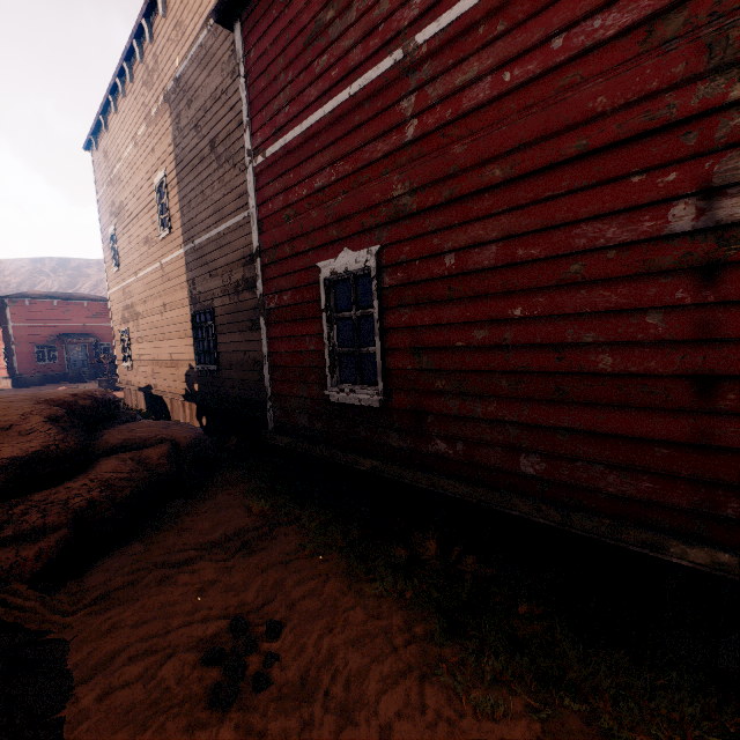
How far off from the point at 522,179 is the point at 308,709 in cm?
401

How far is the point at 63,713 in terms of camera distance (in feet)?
7.95

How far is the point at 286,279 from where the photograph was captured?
514 centimetres

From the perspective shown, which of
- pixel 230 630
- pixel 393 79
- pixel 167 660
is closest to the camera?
pixel 167 660

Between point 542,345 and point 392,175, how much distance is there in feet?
7.25

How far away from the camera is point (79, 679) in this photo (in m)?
2.72

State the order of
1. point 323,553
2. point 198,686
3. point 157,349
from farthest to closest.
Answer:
1. point 157,349
2. point 323,553
3. point 198,686

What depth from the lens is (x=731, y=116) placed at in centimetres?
203

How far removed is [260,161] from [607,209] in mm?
4600

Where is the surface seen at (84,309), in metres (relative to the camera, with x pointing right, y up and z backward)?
(-25.18, 5.36, -32.69)

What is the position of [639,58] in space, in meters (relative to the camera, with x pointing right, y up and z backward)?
(1.66, 1.91, -2.27)

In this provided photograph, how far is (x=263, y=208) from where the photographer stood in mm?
5359

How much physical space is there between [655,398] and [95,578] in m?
5.45

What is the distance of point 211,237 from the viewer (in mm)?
8672

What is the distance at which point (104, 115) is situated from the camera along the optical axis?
44.6 ft

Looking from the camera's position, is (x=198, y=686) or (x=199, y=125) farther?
(x=199, y=125)

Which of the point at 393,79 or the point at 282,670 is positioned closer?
the point at 282,670

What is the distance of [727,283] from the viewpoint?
2.10 meters

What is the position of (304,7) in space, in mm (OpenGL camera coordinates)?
(-761, 4221, -4309)

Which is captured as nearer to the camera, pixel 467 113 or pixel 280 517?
pixel 467 113

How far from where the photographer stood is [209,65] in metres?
7.86

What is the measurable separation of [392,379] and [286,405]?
215 cm

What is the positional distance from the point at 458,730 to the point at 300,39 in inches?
262
